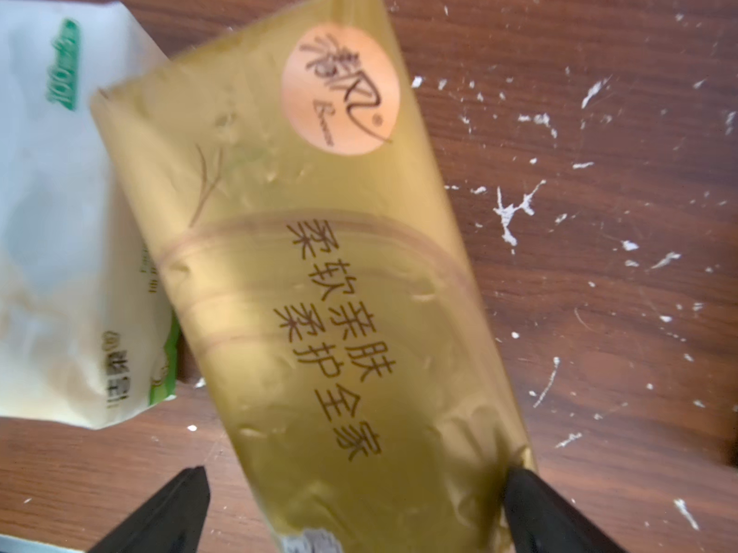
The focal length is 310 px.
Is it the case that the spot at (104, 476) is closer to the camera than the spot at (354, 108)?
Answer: No.
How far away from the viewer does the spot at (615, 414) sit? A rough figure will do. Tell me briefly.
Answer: The scene depth at the spot at (615, 414) is 158 mm.
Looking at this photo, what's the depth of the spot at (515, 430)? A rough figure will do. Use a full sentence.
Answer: From the lens, the spot at (515, 430) is about 86 mm away.
